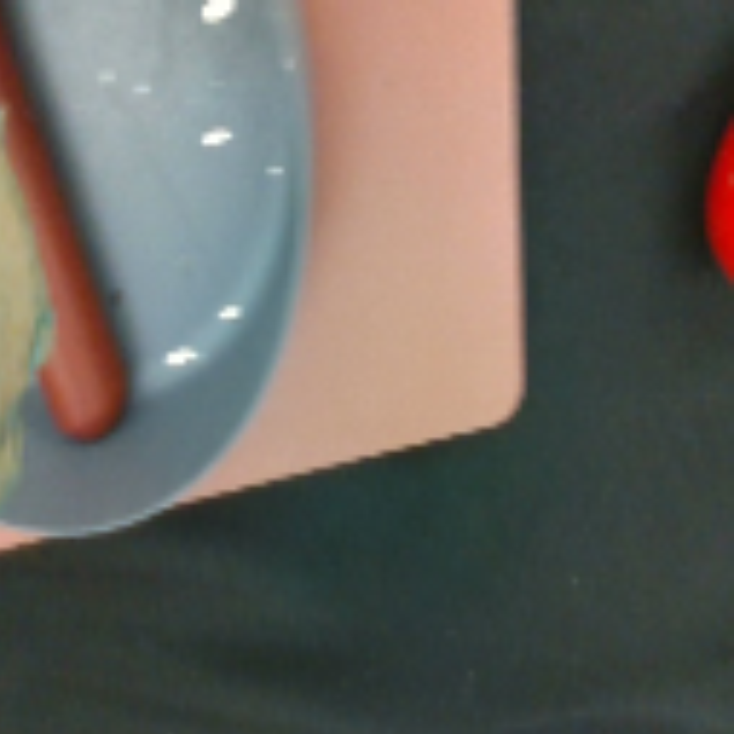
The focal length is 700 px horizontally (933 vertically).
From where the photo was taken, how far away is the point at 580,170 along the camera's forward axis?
21.6 cm

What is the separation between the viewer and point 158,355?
0.205 metres

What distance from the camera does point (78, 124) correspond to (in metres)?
0.187

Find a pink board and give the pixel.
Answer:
(430,262)

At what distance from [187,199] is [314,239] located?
0.116ft

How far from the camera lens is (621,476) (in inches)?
9.86

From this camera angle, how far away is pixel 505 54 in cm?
18.7

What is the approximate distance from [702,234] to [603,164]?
0.038 metres

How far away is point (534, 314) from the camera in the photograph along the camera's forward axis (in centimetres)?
23.2

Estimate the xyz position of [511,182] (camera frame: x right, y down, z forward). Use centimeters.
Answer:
(4.0, -3.8, 19.5)

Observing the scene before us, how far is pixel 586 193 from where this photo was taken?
0.218 metres

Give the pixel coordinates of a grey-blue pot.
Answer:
[182,262]

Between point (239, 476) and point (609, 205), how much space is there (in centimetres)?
13.1

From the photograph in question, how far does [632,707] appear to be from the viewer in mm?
286

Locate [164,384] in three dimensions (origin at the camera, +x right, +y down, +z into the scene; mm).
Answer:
(-58, 4, 203)

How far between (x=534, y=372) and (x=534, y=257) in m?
0.030
